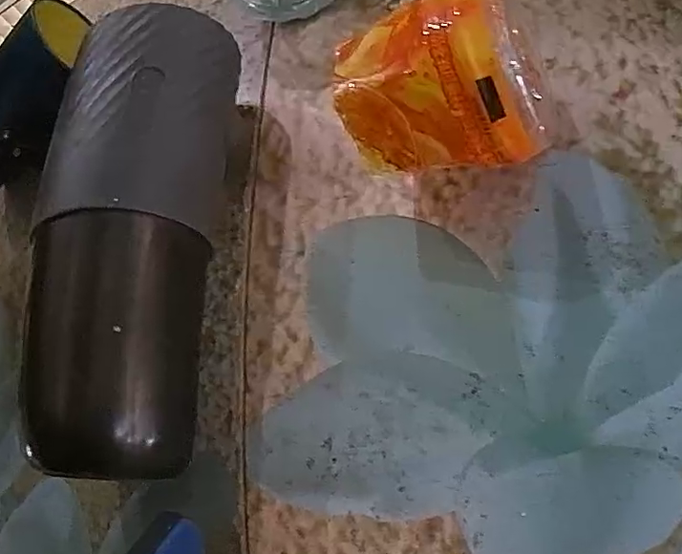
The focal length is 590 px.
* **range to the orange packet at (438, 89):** 16.4 centimeters.
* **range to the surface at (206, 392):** 22.8 centimeters.
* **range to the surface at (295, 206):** 24.2 centimeters.
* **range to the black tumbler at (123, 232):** 18.9 centimeters.
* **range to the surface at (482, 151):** 17.5 centimeters.
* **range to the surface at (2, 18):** 159.9 centimeters.
